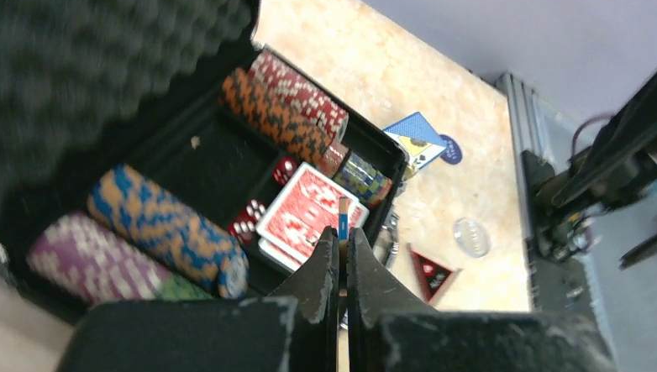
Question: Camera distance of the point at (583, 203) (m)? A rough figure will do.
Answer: I'd say 0.48 m.

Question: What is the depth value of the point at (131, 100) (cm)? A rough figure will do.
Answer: Around 27 cm.

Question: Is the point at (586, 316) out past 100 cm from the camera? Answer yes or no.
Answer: No.

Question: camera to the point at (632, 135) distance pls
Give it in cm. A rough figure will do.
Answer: Maybe 17 cm.

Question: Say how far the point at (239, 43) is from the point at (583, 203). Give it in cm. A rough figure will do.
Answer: My estimate is 48 cm.

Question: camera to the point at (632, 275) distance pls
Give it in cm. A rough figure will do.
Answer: About 55 cm.

